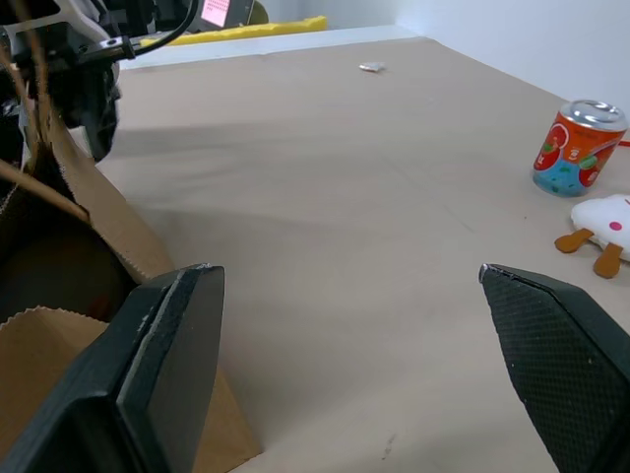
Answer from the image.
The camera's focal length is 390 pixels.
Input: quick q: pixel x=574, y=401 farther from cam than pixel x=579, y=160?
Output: no
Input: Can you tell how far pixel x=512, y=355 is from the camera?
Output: 3.5 inches
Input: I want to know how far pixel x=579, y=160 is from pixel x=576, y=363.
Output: 15.5 inches
